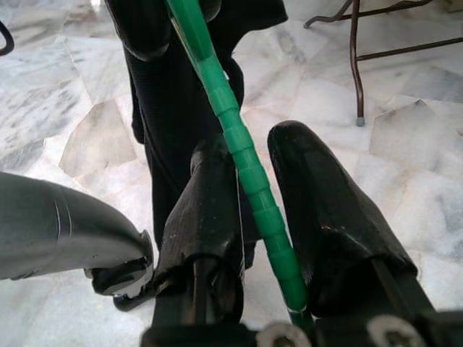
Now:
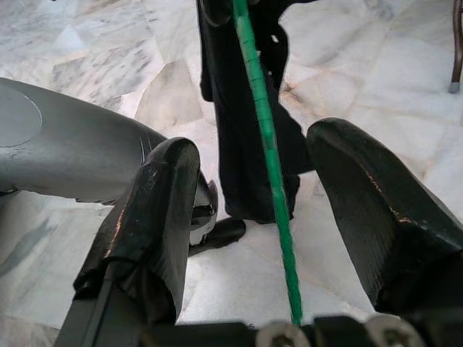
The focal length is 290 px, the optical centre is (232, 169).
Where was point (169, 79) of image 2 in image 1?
[98, 120]
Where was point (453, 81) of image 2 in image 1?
[359, 116]
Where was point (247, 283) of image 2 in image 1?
hidden
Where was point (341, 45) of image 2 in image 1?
[264, 85]
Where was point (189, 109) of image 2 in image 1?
[121, 150]
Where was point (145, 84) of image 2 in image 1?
[72, 127]
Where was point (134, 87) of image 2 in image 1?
[59, 130]
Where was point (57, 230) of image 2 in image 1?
out of view
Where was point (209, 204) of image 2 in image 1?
[143, 257]
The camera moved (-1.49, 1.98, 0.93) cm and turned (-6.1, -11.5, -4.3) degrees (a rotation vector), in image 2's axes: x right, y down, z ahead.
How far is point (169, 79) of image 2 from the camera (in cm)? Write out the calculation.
In image 1: (98, 120)
Lens distortion: small
With the camera's turn undone = (98, 120) rotated by (6.1, 11.5, 4.3) degrees = (166, 84)
Parallax in y = 84 − 79 = 5 px, too small to triangulate
Depth by eye ≈ 110.4 cm
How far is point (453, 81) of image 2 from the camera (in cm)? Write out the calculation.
In image 1: (359, 116)
Lens distortion: small
With the camera's turn undone = (359, 116) rotated by (6.1, 11.5, 4.3) degrees = (447, 88)
Parallax in y = 88 − 81 = 7 px, too small to triangulate
Depth by eye ≈ 84.0 cm
